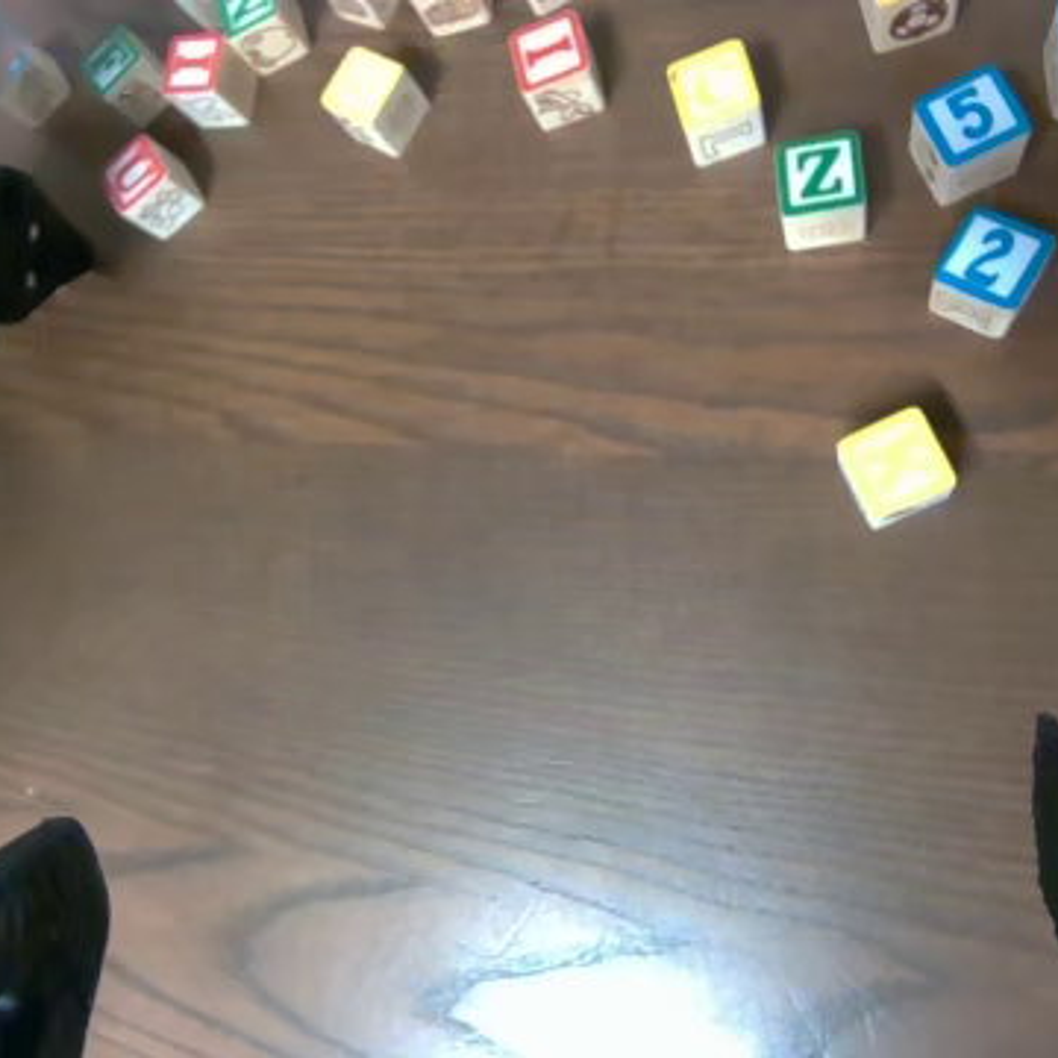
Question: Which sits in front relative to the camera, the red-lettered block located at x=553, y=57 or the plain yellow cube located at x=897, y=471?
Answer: the plain yellow cube

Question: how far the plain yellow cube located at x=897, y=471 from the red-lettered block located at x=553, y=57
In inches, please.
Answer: 8.5 inches

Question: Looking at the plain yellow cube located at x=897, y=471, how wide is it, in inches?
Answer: 1.2 inches

